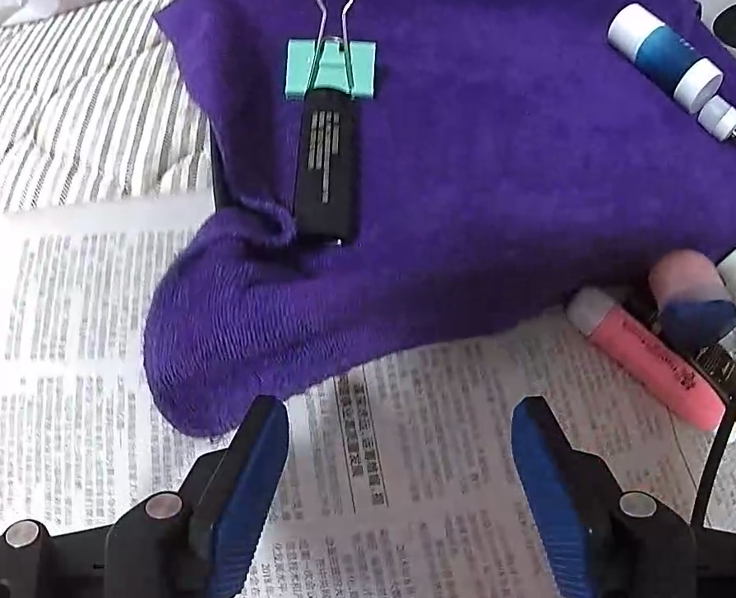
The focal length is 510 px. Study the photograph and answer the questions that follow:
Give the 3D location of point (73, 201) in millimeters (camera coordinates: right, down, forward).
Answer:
(-129, -41, 191)

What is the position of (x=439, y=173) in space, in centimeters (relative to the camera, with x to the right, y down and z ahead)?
(2.9, -5.2, 20.4)

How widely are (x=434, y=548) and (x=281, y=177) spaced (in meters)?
0.15

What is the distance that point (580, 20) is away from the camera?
27.7cm

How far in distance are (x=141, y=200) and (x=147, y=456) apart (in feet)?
0.34

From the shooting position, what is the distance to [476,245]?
0.616ft

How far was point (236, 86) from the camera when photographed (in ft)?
0.62

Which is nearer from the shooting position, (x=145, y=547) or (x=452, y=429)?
(x=145, y=547)

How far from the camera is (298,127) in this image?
21.1 cm

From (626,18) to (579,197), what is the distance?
6.08 inches

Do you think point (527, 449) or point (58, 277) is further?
point (58, 277)

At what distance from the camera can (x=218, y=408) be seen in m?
0.15

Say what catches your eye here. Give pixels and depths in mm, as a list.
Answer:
- teal binder clip (332, 67): 215 mm
- blue-and-white USB bottle (676, 63): 236 mm
- black stick (328, 164): 188 mm
- pink highlighter (651, 366): 164 mm
- purple towel (491, 169): 208 mm

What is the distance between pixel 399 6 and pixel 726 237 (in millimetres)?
211

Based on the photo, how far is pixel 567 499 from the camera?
0.08 m

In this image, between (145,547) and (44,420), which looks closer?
(145,547)

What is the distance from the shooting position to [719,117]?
0.23 meters

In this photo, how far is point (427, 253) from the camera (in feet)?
0.60
